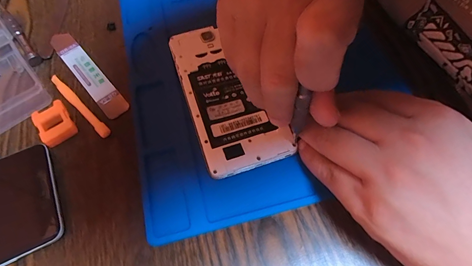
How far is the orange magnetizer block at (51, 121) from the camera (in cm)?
24.2
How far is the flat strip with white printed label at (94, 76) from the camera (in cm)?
27.4
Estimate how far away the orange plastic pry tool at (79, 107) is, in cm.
25.6
